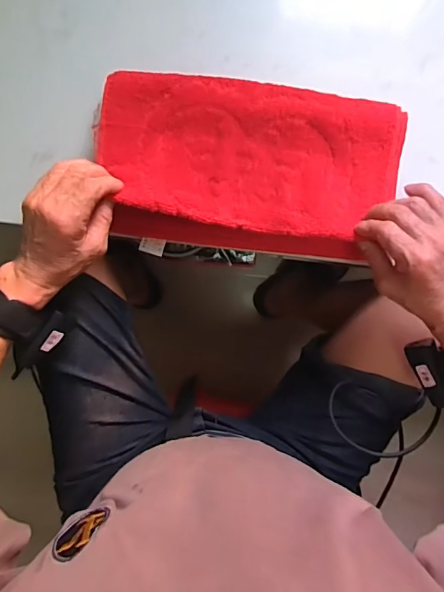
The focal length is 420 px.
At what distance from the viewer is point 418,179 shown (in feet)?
1.694

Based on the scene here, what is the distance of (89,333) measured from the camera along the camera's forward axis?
494mm

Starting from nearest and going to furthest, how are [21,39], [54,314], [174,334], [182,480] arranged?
1. [182,480]
2. [54,314]
3. [21,39]
4. [174,334]

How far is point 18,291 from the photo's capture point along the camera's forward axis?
1.315 ft

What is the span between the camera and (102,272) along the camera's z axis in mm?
524

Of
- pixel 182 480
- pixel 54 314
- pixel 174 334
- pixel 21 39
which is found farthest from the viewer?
pixel 174 334

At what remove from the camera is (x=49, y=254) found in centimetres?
39.7

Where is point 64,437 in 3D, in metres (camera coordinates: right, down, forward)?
(-0.198, 0.178, 0.525)

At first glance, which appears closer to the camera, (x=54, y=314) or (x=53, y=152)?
(x=54, y=314)

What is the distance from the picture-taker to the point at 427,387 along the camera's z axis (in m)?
0.447

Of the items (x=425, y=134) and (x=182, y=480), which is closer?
(x=182, y=480)

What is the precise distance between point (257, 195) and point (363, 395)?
0.905 ft

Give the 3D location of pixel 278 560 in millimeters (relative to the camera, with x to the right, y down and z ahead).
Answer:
(37, 173, 274)

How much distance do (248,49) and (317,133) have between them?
5.37 inches

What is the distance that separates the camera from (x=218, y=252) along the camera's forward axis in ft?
2.537

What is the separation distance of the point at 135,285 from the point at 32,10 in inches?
19.66

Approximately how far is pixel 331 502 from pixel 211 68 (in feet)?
1.544

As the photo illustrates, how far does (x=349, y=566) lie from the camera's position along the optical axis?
0.285 metres

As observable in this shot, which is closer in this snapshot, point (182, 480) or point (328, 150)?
point (182, 480)

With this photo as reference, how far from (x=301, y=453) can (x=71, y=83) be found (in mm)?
540

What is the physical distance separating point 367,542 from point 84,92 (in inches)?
21.42

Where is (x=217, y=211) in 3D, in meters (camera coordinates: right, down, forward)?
(-0.005, -0.092, 0.457)

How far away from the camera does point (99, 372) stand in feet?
1.656
